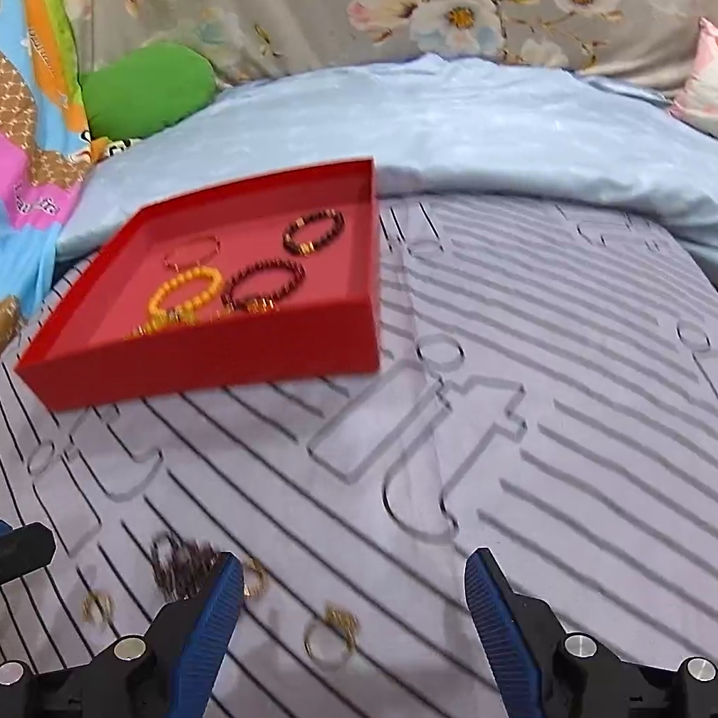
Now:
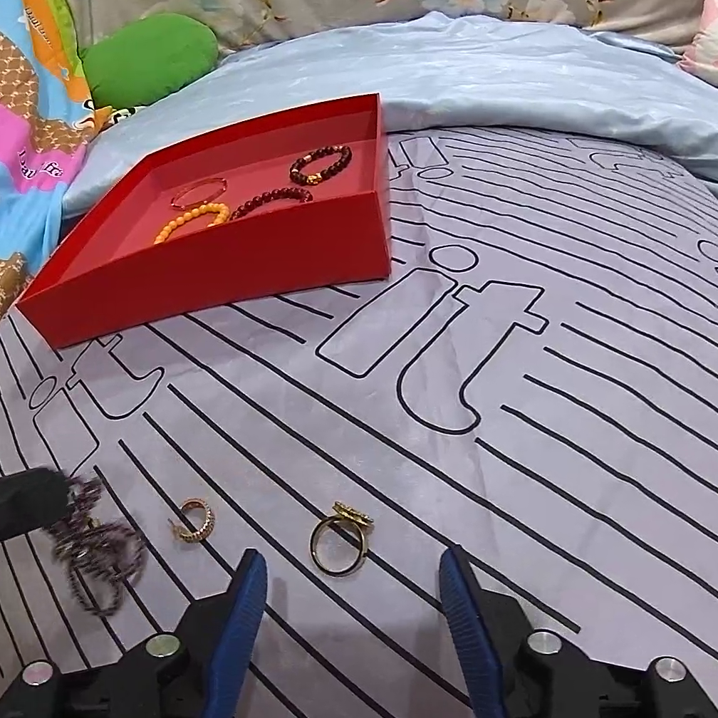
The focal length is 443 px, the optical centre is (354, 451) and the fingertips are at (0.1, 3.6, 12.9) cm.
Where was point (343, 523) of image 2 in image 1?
[333, 622]
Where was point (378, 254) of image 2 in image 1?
[368, 353]
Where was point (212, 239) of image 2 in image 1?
[206, 334]
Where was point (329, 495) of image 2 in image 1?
[319, 593]
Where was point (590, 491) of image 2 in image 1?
[555, 595]
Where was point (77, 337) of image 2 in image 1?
[74, 404]
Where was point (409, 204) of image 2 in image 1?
[399, 287]
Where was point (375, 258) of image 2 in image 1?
[365, 356]
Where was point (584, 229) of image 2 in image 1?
[567, 317]
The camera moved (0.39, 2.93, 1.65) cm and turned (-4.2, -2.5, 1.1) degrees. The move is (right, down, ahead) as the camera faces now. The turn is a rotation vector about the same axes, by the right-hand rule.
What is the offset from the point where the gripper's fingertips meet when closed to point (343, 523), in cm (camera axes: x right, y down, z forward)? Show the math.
In image 1: (333, 622)
Lens distortion: too large to triangulate
Estimated depth ~ 15.3 cm
Right of the camera = (x - centre x) * depth / focal length = (343 - 354) * 15.3 / 443 = -0.4 cm
Down from the camera = (y - centre y) * depth / focal length = (523 - 451) * 15.3 / 443 = 2.5 cm
From the fingertips = (right, down, depth) - fingertips = (-0.4, 2.5, 15.3) - (0.1, 3.6, 12.9) = (-0.5, -1.1, 2.4) cm
Between the fingers? no
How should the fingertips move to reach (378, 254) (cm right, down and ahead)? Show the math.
In image 1: (368, 353)
Lens distortion: too large to triangulate
Estimated depth ~ 20.0 cm
Right of the camera ~ 1.2 cm
Down from the camera ~ -9.6 cm
From the fingertips = (right, down, depth) - fingertips = (1.2, -9.6, 20.0) - (0.1, 3.6, 12.9) = (1.1, -13.2, 7.1) cm
Between the fingers? no
